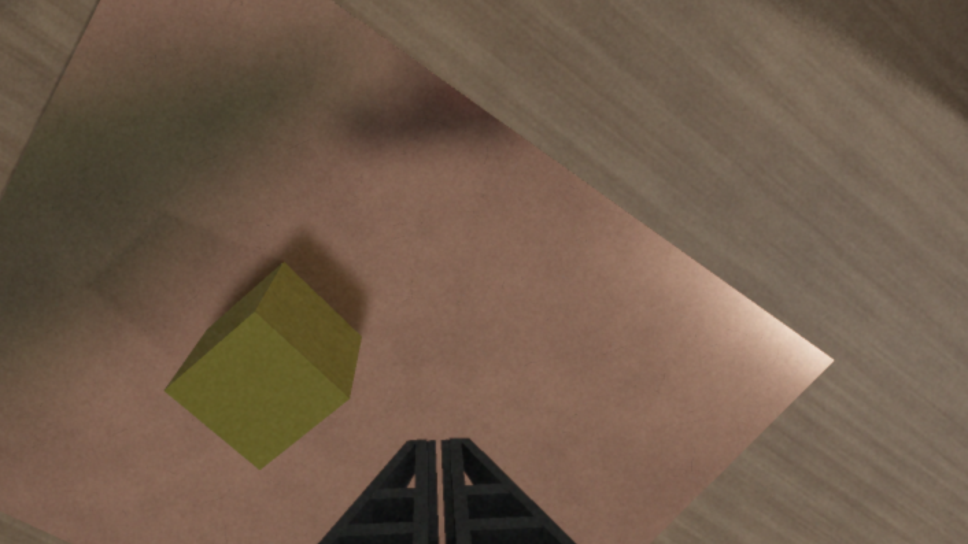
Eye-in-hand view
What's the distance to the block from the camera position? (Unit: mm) 240mm
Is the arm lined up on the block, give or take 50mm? No
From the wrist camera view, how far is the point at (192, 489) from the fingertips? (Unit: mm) 250mm
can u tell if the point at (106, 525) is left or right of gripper Left
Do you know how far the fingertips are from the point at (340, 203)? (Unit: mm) 165mm
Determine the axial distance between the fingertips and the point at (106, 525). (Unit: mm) 156mm
